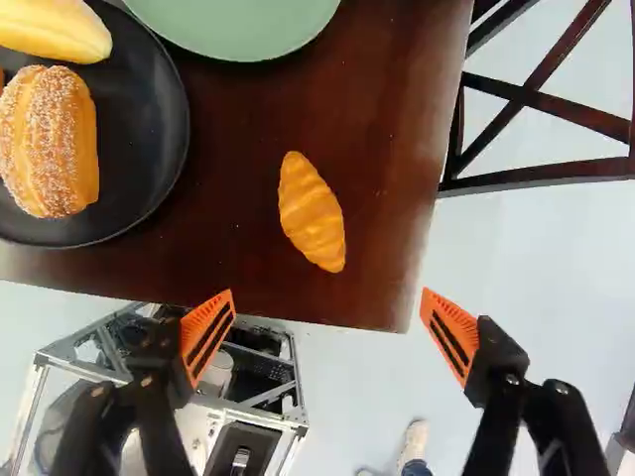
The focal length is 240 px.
**Question:** The surface at [297, 396] vs the surface at [213, 44]: how much deeper into the scene is the first? Round it.
**Answer:** Around 36 centimetres.

**Question:** Between the surface at [159, 460] and the surface at [160, 37], which is further from where the shot was taken?
**Answer:** The surface at [160, 37].

**Question:** which one closer to camera, the surface at [104, 374] or the surface at [442, 363]?
**Answer:** The surface at [104, 374].

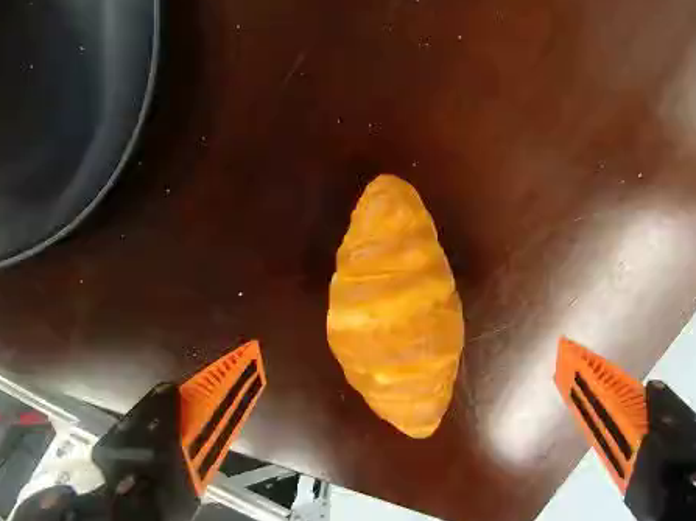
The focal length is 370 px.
**Question:** Between the surface at [446, 240] and the surface at [408, 296], which is further from where the shot was taken?
**Answer:** The surface at [446, 240].

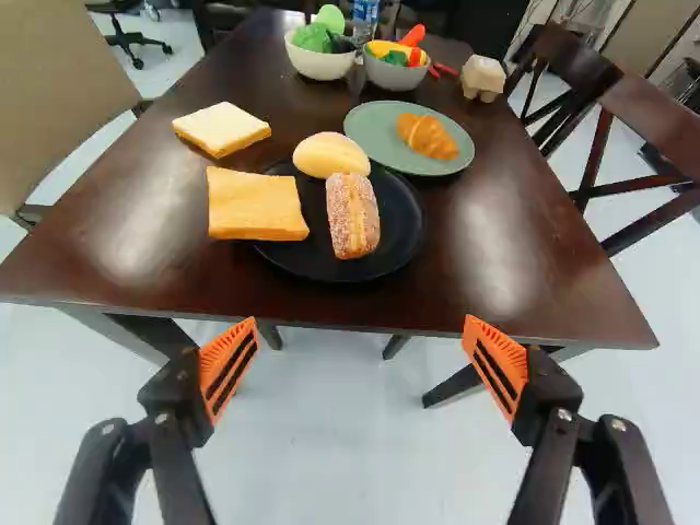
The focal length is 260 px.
**Question:** Between the surface at [131, 15] and the surface at [490, 368], which is further from where the shot was taken?
**Answer:** The surface at [131, 15].

